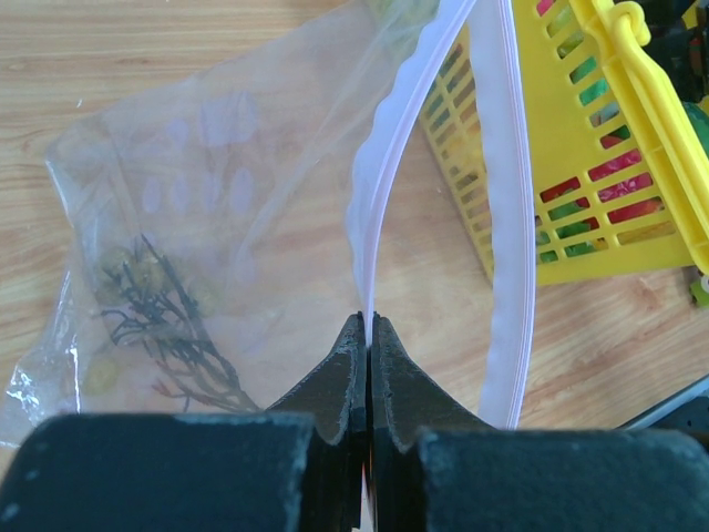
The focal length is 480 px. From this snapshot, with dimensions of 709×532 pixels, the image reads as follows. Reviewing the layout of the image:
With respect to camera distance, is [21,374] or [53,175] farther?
[53,175]

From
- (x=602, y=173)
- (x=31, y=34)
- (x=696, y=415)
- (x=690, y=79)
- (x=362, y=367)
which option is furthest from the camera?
(x=696, y=415)

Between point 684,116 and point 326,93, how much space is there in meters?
0.30

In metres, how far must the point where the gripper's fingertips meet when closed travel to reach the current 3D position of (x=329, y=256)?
0.27

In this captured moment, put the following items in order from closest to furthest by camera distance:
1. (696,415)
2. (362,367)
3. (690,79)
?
(362,367) → (690,79) → (696,415)

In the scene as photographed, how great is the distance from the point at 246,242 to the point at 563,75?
260 millimetres

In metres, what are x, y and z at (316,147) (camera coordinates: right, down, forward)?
(-0.034, -0.106, 0.432)

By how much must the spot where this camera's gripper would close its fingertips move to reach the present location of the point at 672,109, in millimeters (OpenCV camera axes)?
(158, -99, 88)

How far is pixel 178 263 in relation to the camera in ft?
1.22

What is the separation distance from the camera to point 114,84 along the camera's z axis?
38.7 cm

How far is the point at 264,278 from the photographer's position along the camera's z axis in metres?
0.39

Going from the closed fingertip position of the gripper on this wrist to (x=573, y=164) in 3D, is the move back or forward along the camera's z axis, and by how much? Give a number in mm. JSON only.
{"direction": "forward", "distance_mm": 169}

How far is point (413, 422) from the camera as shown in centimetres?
7.4

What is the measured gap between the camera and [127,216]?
0.37m

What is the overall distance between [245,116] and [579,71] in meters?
0.27

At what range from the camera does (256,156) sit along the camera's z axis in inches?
16.19

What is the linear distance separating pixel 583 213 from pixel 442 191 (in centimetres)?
16.8

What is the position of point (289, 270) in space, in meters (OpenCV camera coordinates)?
(-0.053, 0.004, 0.399)

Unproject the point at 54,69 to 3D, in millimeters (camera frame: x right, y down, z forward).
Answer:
(-230, -151, 374)

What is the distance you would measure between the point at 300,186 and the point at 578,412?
34.9cm

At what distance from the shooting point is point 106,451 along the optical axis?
33 millimetres

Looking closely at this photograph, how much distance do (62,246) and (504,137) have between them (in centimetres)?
32.3

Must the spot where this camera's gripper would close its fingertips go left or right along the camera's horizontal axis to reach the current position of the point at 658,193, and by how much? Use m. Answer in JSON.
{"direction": "right", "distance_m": 0.168}

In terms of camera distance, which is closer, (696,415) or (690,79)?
(690,79)

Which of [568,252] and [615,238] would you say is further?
[568,252]

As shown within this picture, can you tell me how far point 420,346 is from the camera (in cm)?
42.3

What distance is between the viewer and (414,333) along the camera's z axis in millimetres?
425
